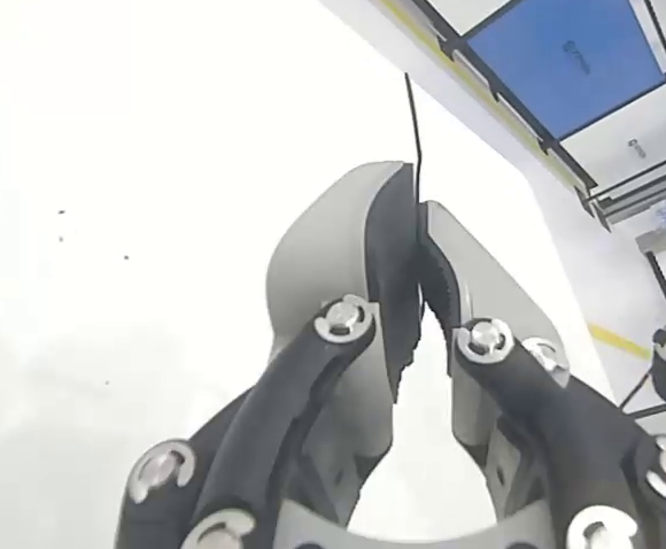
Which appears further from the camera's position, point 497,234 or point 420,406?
point 497,234

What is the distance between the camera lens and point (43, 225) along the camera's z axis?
20.9 centimetres

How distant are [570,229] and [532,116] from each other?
75.4 centimetres

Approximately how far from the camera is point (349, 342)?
88 mm

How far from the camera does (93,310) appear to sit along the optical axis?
0.213m

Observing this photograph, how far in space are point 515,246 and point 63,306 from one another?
500mm

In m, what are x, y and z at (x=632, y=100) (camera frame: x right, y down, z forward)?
(1.829, -1.056, 2.769)

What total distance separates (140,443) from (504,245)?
45.6cm

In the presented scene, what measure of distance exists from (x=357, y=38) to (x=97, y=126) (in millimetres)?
318

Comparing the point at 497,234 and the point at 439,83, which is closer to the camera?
the point at 497,234

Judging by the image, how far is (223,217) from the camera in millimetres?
275

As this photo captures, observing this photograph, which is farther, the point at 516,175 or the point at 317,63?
the point at 516,175

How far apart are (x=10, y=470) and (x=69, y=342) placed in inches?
1.61

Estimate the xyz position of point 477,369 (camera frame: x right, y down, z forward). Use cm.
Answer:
(2.4, 1.5, 8.4)

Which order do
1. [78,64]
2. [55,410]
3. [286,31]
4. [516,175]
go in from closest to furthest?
[55,410]
[78,64]
[286,31]
[516,175]

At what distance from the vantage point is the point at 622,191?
10.730ft

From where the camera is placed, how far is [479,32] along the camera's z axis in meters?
2.489

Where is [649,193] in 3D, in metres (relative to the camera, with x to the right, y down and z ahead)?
(2.173, -0.544, 3.172)

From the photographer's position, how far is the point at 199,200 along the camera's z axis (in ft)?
0.877

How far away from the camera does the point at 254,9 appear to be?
14.55 inches

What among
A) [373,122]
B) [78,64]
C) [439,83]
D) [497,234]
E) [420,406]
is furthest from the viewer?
[439,83]

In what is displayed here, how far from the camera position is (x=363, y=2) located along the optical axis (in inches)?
81.12

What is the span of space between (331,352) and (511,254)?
0.529m
